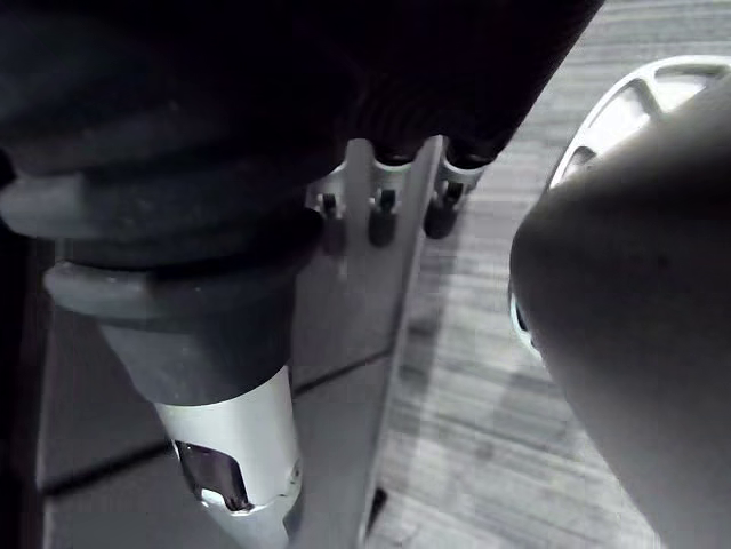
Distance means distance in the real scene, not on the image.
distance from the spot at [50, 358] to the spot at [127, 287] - 54mm.
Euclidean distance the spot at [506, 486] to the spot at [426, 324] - 299mm.
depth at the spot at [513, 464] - 578mm.
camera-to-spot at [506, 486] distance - 583mm.
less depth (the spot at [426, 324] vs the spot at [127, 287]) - The spot at [127, 287].
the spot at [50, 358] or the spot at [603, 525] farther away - The spot at [603, 525].
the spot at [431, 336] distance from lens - 634mm.
